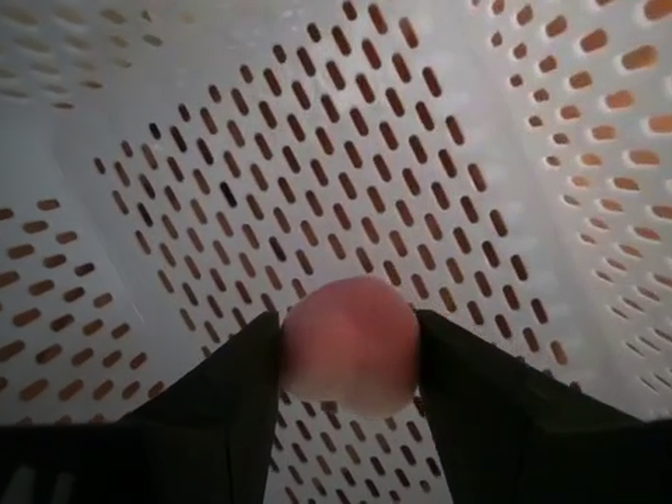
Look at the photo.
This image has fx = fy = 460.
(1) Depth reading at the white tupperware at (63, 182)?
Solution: around 5.5 in
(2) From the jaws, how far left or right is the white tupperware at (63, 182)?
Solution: 3.4 in to the left
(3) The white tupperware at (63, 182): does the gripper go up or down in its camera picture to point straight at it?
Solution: up
